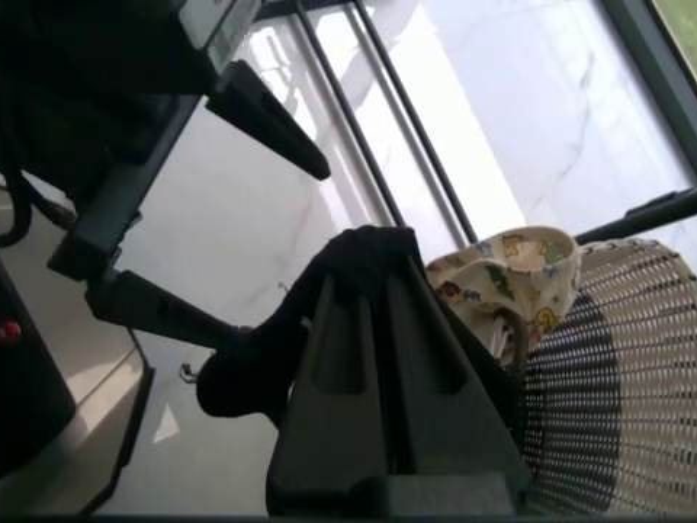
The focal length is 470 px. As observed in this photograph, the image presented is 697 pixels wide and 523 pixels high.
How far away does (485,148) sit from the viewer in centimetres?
110.0

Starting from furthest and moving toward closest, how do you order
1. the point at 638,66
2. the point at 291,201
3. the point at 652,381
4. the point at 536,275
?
1. the point at 638,66
2. the point at 291,201
3. the point at 652,381
4. the point at 536,275

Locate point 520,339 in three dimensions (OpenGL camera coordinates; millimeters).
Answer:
(161, -73, -448)

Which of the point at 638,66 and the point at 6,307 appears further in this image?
the point at 638,66

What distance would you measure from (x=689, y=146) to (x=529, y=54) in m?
0.48

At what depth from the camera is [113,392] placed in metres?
0.57

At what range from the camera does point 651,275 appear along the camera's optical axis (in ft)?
2.18

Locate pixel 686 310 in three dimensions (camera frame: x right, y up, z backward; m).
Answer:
(0.449, -0.065, -0.640)

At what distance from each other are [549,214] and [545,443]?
53.6 cm

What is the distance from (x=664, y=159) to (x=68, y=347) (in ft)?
4.64

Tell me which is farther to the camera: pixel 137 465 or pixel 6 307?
pixel 137 465

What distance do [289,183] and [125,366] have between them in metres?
0.49

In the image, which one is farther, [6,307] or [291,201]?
[291,201]

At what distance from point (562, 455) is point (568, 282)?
434 millimetres

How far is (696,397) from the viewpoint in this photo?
2.008 ft

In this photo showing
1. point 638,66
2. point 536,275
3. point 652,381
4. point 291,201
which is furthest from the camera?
point 638,66

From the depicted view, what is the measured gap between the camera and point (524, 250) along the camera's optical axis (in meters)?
0.51

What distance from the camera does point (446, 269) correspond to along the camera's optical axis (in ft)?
1.84

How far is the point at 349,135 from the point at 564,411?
2.177 ft

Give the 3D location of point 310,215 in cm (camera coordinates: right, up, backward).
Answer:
(-7.7, 9.2, -94.4)

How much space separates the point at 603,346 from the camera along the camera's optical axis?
2.445ft

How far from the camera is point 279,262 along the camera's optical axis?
0.91 meters

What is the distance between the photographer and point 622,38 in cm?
130.1
